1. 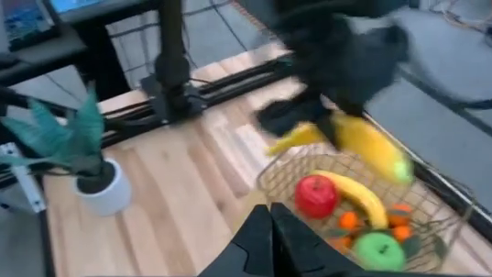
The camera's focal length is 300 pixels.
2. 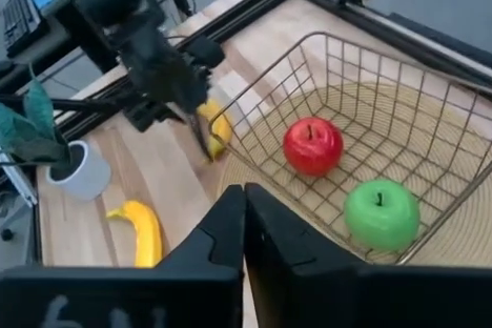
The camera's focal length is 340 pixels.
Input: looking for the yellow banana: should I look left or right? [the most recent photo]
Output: Left
